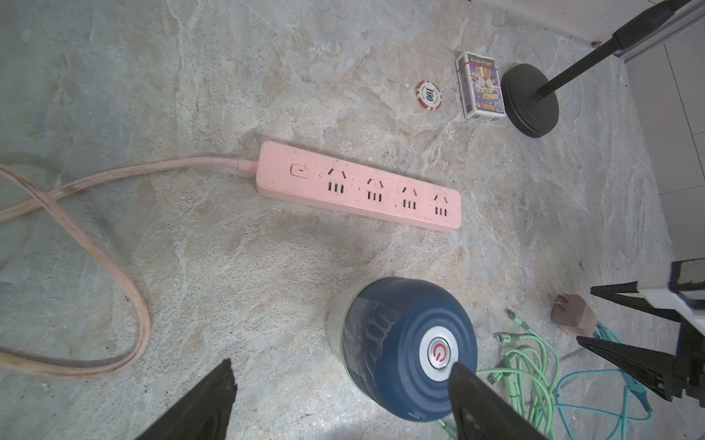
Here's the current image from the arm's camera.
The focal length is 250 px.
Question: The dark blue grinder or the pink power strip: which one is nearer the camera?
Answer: The dark blue grinder.

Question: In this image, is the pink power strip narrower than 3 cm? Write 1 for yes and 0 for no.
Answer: 0

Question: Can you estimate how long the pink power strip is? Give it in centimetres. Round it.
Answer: Approx. 22 cm.

